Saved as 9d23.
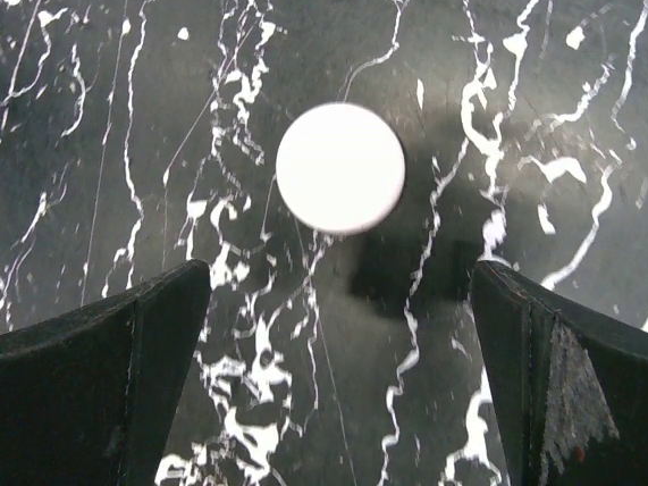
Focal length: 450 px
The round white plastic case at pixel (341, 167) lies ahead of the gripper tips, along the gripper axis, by 4 centimeters.
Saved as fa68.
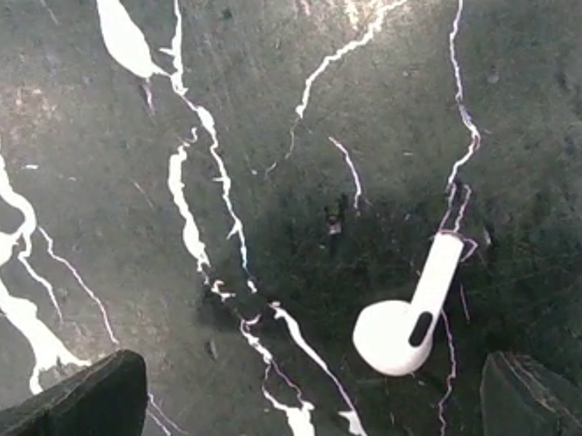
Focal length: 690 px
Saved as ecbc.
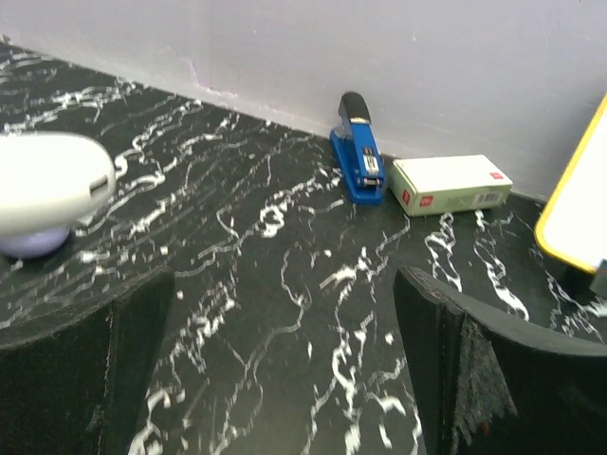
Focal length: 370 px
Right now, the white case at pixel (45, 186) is 8 centimeters from the gripper tips.
